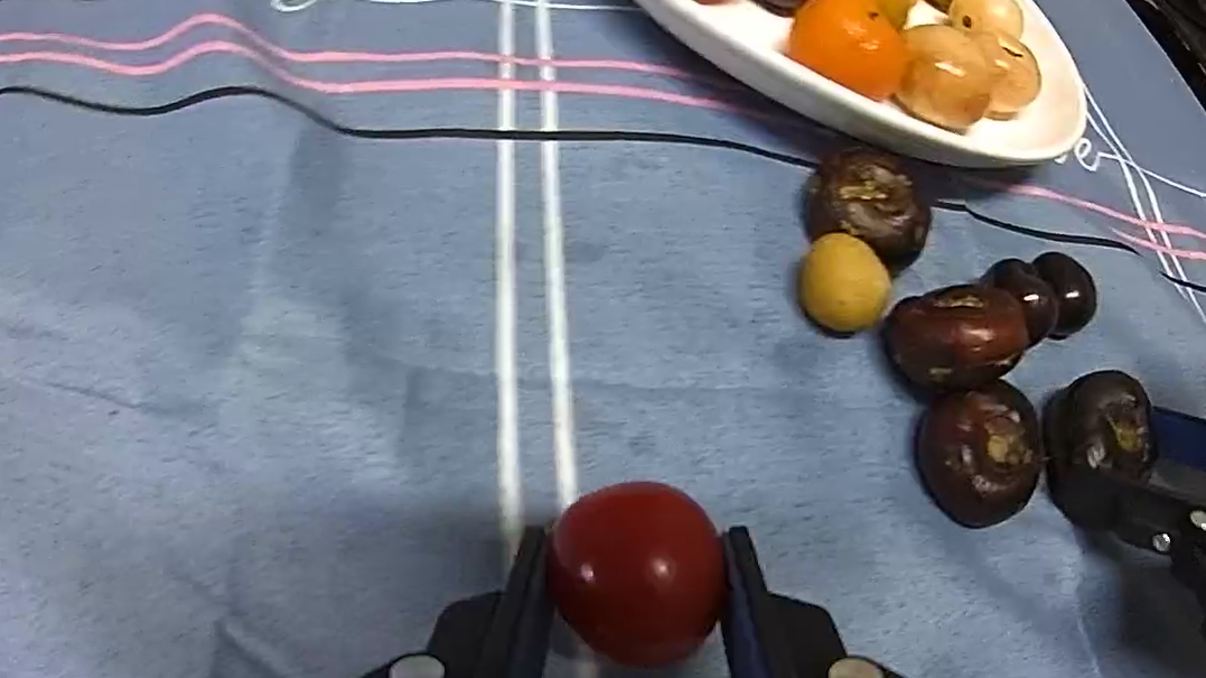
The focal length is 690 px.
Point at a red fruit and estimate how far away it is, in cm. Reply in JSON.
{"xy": [635, 570], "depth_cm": 10.4}
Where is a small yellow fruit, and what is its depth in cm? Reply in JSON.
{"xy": [847, 282], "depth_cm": 18.4}
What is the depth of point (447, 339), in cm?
16.6
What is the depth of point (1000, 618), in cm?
16.5
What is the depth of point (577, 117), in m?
0.208
